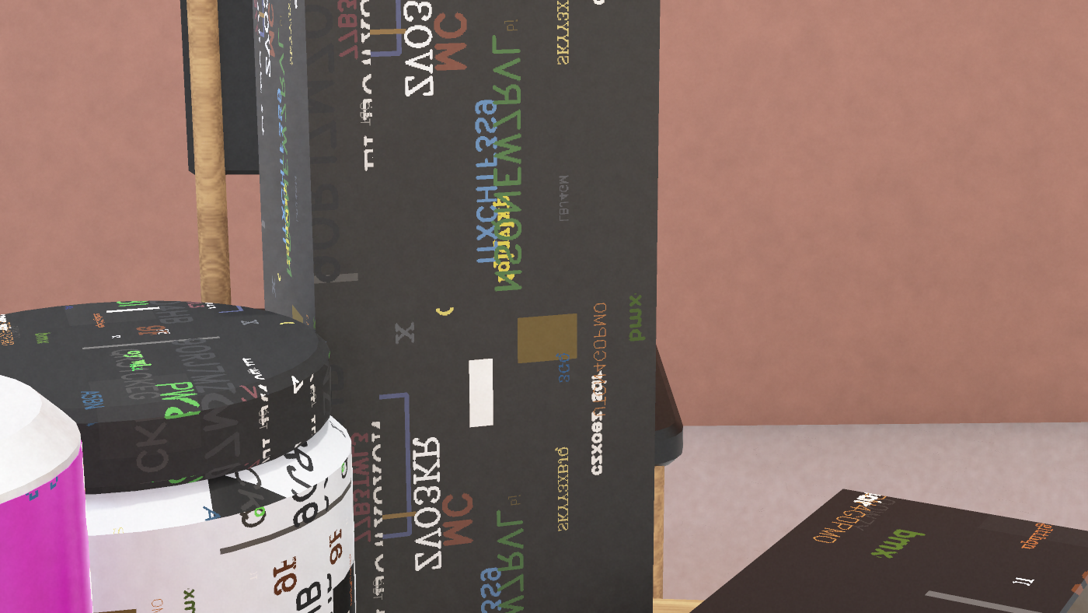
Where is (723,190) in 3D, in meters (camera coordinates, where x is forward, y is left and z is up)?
(2.804, -0.282, 0.182)

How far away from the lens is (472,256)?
363 millimetres

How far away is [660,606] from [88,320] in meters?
0.198

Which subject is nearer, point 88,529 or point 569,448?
point 88,529

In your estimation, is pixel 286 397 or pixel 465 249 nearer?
pixel 286 397

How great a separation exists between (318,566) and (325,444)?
0.023 m

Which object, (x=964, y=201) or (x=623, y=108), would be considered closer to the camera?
(x=623, y=108)

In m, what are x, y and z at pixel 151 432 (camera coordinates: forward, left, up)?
(0.294, 0.064, -0.021)

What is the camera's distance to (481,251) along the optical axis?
364 mm

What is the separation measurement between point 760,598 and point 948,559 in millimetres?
48

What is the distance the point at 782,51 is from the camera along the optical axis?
275.6cm

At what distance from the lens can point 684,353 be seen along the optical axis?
286.4 cm

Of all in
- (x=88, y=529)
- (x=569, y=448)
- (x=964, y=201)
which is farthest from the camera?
(x=964, y=201)

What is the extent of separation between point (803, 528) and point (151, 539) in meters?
0.167

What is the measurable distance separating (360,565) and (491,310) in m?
0.060

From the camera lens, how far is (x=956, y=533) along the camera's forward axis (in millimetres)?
402

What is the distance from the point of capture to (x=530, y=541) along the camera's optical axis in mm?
382

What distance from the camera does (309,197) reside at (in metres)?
0.352

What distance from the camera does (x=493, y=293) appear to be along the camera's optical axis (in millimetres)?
367

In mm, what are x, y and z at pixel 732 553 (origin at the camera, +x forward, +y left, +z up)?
(2346, -247, -324)

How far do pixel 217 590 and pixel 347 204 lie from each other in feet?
0.285

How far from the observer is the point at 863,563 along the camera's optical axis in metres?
0.385

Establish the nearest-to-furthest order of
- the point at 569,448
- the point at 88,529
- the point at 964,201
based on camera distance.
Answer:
the point at 88,529, the point at 569,448, the point at 964,201
